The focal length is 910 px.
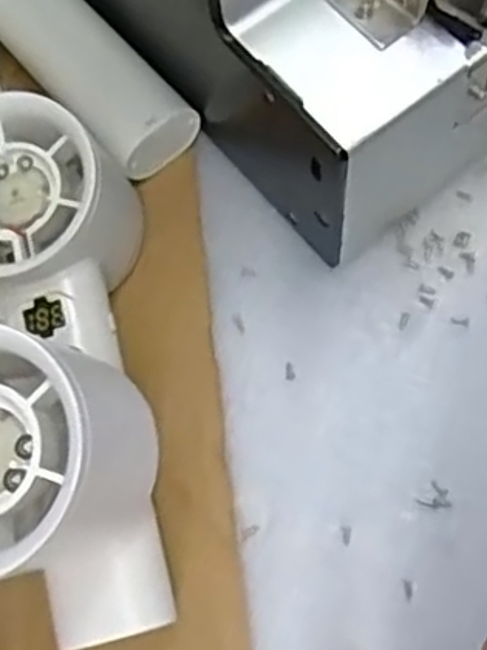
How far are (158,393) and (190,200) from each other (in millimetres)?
73

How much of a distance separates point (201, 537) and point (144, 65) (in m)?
0.164

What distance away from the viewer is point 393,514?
0.284 meters

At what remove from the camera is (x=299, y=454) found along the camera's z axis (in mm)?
293

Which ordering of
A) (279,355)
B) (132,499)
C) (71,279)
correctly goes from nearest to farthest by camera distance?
(132,499) → (71,279) → (279,355)

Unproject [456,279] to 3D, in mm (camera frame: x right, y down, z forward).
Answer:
(72, -16, 308)

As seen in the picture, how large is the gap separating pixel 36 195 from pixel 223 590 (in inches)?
5.08

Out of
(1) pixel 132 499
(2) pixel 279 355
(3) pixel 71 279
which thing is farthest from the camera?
(2) pixel 279 355

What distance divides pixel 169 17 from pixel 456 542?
0.200 m

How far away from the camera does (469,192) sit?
0.316m

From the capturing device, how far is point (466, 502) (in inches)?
11.10

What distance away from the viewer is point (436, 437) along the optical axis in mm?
289

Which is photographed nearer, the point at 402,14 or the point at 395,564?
the point at 402,14

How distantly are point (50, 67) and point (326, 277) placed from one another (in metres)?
0.124

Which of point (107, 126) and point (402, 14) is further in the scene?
point (107, 126)

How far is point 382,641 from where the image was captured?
272 mm

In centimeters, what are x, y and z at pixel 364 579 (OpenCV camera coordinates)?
(3.6, 7.5, 27.9)

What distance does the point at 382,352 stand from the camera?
301 millimetres

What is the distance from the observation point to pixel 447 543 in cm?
27.9

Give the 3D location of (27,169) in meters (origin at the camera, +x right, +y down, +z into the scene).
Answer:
(-0.066, -0.048, 0.279)

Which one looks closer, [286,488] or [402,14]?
[402,14]

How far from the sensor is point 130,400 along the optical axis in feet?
0.833
